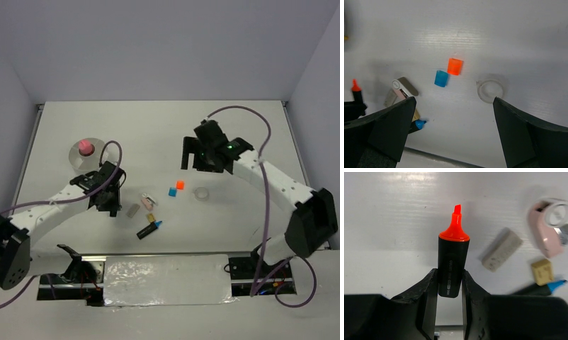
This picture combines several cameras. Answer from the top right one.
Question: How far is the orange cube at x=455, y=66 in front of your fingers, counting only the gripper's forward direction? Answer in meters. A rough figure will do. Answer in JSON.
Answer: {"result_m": 0.12}

